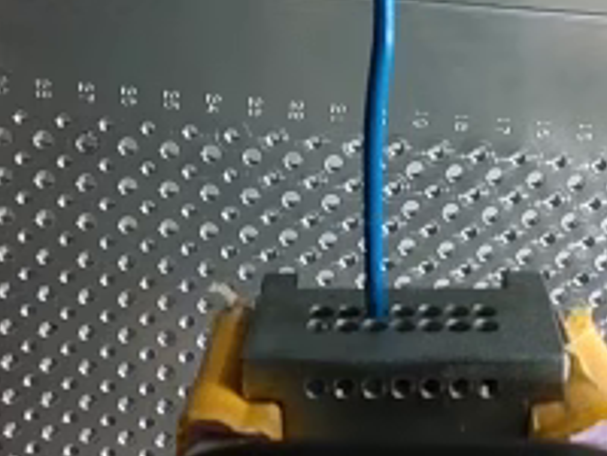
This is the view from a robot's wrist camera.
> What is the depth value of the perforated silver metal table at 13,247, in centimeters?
47.3
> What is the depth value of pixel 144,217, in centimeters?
46.3
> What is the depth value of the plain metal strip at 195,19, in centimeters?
42.9
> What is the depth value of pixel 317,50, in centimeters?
42.9
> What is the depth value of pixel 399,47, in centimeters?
42.5
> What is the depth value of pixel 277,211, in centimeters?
45.7
